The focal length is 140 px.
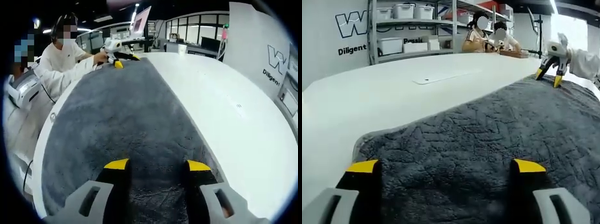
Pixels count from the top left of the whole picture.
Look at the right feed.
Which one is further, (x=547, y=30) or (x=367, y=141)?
(x=547, y=30)

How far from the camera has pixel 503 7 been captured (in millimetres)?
3744

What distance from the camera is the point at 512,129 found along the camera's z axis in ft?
0.545

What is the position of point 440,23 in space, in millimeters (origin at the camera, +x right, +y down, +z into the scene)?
(-188, -1728, 2284)

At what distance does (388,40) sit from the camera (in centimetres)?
179.1

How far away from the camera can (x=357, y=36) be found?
1670 mm

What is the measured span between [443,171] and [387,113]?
0.145m

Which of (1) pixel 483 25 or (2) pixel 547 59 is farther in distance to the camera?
(1) pixel 483 25

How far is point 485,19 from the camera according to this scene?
148.7 centimetres

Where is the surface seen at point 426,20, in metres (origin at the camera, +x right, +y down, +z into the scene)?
(-0.390, -1.489, 1.849)

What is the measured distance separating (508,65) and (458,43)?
168.4cm

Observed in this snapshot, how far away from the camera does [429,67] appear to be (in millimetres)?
545

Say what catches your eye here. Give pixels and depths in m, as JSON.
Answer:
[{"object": "dark grey textured towel", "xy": [493, 135], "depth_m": 0.158}, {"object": "paper sheet", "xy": [438, 79], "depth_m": 0.381}, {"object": "white table", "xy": [351, 109], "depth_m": 0.217}]

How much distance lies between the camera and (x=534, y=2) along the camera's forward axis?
326.5cm

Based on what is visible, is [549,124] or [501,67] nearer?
[549,124]

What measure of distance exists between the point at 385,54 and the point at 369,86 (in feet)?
6.323

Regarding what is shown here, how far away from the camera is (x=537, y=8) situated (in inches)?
142.50

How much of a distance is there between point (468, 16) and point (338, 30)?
2690 millimetres
